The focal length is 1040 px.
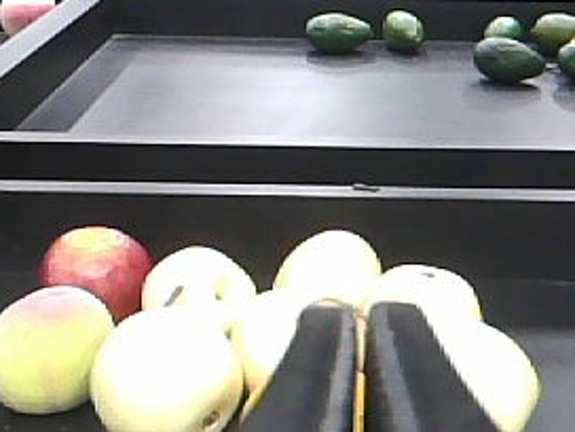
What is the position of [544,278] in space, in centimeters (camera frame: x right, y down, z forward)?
(20.1, 4.9, 81.8)

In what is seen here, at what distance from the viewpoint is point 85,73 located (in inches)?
53.40

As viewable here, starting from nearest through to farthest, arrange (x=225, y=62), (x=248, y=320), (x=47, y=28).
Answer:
(x=248, y=320) → (x=47, y=28) → (x=225, y=62)

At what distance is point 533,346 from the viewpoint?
72.4 centimetres

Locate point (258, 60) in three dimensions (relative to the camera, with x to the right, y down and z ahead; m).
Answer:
(-0.041, -0.214, 1.436)

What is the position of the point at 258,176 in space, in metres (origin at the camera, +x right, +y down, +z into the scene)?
(-0.025, -0.034, 0.907)

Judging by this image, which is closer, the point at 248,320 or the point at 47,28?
the point at 248,320

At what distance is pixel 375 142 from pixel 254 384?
1.105 feet

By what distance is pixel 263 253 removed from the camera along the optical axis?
2.700 ft

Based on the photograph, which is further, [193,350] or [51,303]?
[51,303]

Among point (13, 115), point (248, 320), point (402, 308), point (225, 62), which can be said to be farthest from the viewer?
point (225, 62)

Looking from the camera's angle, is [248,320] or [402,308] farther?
[248,320]

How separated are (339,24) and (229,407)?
929mm

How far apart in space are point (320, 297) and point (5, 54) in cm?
65.2

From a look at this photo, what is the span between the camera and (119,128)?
1143 millimetres

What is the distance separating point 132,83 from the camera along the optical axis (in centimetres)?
131.4

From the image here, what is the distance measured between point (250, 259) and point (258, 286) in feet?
0.074

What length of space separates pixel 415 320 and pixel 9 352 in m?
0.563

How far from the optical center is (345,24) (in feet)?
4.780

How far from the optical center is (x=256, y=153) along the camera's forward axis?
900 millimetres

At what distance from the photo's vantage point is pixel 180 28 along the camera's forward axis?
1.566 meters

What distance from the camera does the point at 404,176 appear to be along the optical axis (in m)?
0.900

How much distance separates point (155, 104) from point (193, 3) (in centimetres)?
38.4
